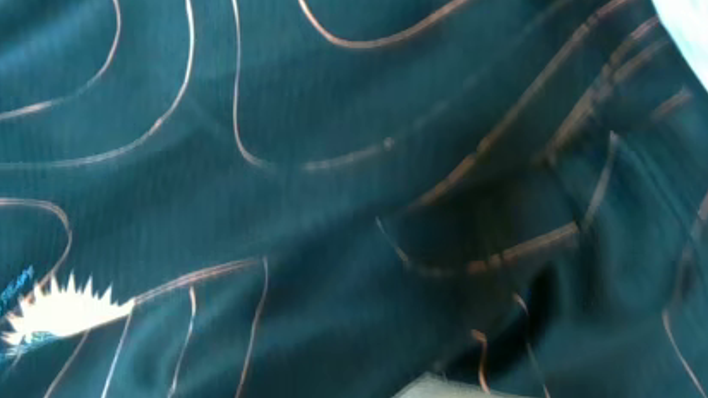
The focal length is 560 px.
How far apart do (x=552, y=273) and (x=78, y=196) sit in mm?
113

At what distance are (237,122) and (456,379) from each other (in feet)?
0.269

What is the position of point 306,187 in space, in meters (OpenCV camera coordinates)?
(-0.011, -0.002, 0.132)

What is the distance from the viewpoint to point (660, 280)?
125mm

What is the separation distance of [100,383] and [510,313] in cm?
10.8

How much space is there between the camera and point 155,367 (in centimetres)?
14.3

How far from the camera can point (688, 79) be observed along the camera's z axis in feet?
0.394

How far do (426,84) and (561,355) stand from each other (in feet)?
0.228

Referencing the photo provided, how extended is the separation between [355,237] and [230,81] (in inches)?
1.80

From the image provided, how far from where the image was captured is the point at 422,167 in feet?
0.419

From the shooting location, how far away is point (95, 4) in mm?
126

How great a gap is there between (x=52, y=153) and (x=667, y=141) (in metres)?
0.140

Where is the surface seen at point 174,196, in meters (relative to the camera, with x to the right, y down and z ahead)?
(-0.043, 0.000, 0.134)

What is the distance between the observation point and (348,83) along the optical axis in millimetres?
126

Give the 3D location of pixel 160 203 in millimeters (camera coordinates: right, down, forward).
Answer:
(-47, 1, 134)

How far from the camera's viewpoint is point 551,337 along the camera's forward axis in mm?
127

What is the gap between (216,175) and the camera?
13.3 centimetres

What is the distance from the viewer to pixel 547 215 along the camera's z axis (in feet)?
0.412
